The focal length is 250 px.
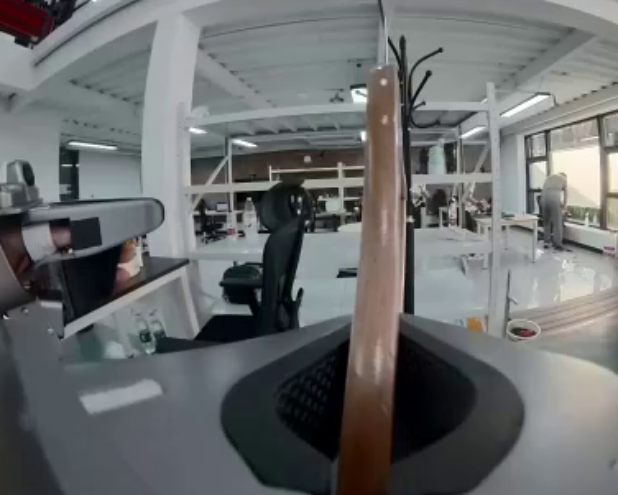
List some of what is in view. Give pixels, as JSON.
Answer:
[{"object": "rack", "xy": [408, 175]}, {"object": "hanger", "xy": [370, 321]}]

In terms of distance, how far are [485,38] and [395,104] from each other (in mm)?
2814

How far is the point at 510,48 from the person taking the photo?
1456 millimetres

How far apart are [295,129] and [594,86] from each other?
444.1 cm

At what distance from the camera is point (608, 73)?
1118 mm

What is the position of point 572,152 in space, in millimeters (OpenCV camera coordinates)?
(4860, -1605, 2696)

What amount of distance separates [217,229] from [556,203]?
7.712 m

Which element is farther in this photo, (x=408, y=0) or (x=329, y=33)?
(x=329, y=33)

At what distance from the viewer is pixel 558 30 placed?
3.035 feet

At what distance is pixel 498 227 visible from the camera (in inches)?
44.78

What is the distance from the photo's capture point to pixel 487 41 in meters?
1.468

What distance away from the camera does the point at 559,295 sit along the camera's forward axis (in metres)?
1.897

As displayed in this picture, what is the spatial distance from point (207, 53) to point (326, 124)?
5.862ft

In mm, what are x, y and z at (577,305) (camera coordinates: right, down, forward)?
(2406, 721, 1486)

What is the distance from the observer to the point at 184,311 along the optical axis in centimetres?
155.3

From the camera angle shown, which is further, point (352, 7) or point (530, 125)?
point (530, 125)

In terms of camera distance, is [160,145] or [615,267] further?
[615,267]

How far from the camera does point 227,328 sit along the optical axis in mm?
1467
